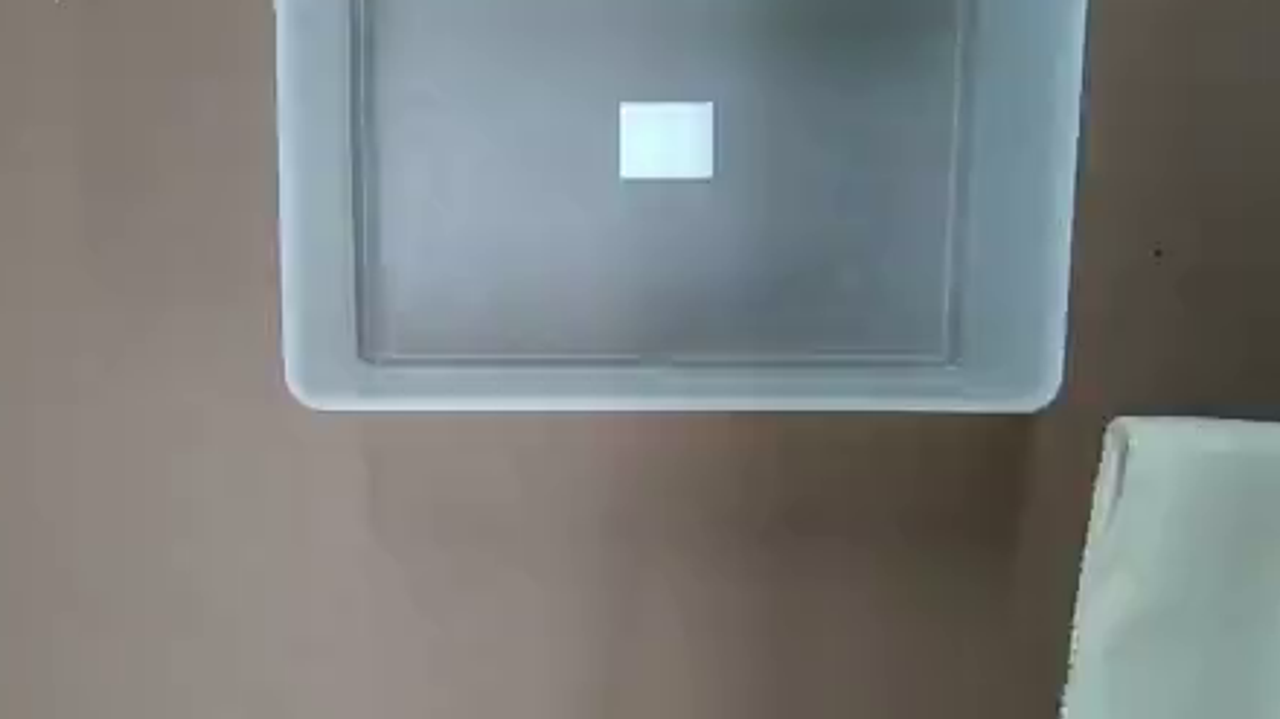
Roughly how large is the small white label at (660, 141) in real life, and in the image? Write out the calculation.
Physical size ≈ 4.4 cm
Edge pixels: (621, 141), (711, 141)
Apparent size = 711 − 621 = 90 px
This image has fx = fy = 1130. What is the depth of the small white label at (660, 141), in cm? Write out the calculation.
Depth = focal length × physical size / apparent size = 1130 × 4.4 / 90 = 55.2 cm
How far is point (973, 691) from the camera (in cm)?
58.8
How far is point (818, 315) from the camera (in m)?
0.566
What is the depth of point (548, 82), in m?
0.551
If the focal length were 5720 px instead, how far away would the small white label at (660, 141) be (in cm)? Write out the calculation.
Depth = focal length × physical size / apparent size = 5720 × 4.4 / 90 = 279.6 cm
